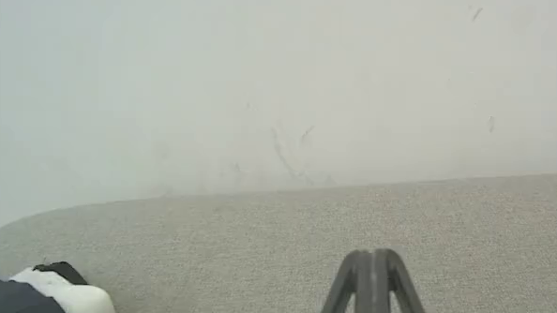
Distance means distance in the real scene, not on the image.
Input: Point (x=259, y=225) is how far from point (x=22, y=170)?
Output: approx. 16.3 in
Input: Which one is farther, camera-wise: point (x=259, y=225) or point (x=22, y=170)?
Output: point (x=22, y=170)
Input: In this picture, how far from the camera is point (x=105, y=200)?
Output: approx. 27.0 in
Input: Between point (x=144, y=22) and point (x=109, y=258), which is at greater depth?
Output: point (x=144, y=22)
Input: How far is point (x=317, y=156) from where the picture was taken?
Output: approx. 23.7 in
Input: How far does the camera sit from point (x=187, y=52)?
Output: approx. 22.1 in
Input: Distance of point (x=317, y=156) relative to point (x=105, y=200)?
Output: approx. 11.5 in
